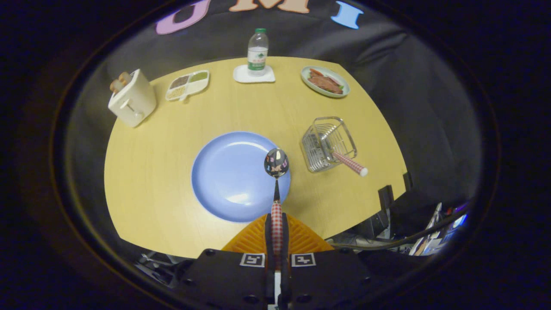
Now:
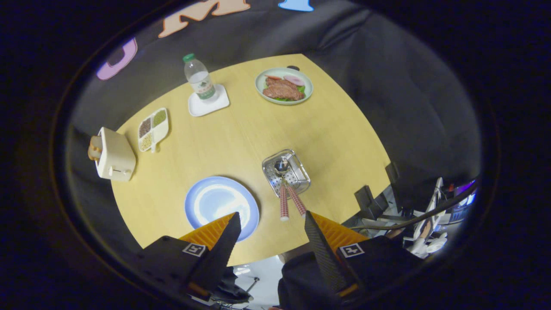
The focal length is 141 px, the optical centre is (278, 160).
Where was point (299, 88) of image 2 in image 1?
[339, 86]
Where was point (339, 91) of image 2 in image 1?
[369, 100]
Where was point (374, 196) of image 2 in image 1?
[394, 199]
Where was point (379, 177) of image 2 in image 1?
[398, 182]
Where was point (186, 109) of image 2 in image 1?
[230, 75]
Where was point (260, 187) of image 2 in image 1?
[291, 157]
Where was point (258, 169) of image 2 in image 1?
[293, 138]
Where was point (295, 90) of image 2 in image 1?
[336, 86]
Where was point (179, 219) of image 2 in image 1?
[177, 176]
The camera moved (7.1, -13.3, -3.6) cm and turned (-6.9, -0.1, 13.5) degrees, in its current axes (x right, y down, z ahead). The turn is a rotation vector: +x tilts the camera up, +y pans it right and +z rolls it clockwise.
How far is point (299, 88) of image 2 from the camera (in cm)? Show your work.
Same point in image 1: (339, 86)
Lens distortion: too large to triangulate
Depth ~ 43.2 cm
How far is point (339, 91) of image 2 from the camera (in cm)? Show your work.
Same point in image 1: (369, 100)
Lens distortion: too large to triangulate
Depth ~ 47.6 cm
